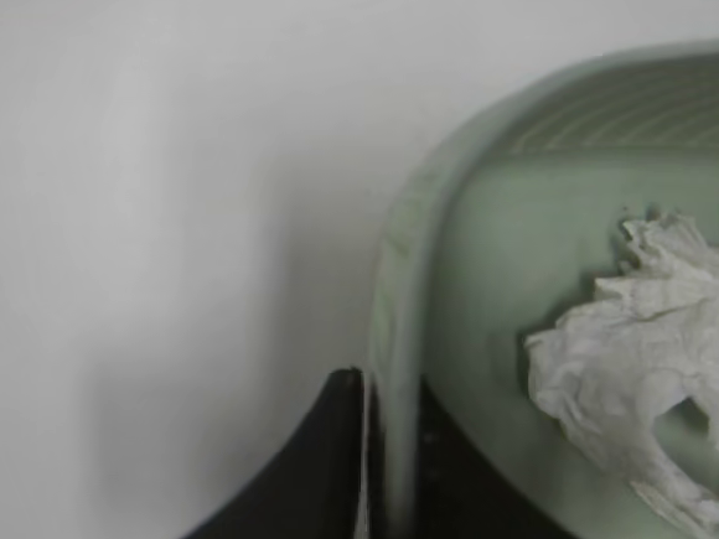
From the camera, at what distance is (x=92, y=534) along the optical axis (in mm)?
168

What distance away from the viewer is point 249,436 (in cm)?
17.1

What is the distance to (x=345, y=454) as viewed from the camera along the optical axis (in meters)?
0.088

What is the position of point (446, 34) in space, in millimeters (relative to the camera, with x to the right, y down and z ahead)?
(23, -63, 162)

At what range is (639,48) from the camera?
0.171 m

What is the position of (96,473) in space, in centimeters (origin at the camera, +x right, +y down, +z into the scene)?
(-7.0, 5.4, 16.6)

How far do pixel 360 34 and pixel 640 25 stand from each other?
0.080m

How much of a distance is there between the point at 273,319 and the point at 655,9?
0.137m

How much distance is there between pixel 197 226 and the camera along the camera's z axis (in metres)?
0.159

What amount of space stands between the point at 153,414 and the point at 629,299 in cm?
13.5

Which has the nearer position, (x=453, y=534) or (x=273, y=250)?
(x=453, y=534)

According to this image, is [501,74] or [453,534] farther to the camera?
[501,74]

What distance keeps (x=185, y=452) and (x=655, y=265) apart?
14.2 cm

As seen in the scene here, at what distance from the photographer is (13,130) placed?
148mm

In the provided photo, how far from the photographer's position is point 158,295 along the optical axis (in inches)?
6.31

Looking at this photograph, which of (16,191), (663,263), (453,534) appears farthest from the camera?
(663,263)

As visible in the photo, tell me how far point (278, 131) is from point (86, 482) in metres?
0.106

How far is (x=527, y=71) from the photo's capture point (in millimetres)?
167

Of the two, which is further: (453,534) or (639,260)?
(639,260)

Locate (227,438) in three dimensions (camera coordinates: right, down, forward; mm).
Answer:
(-36, 46, 170)

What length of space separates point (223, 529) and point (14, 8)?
0.442ft

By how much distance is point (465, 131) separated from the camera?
0.166 metres

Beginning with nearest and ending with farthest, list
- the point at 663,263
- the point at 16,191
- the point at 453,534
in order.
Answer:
the point at 453,534 < the point at 16,191 < the point at 663,263
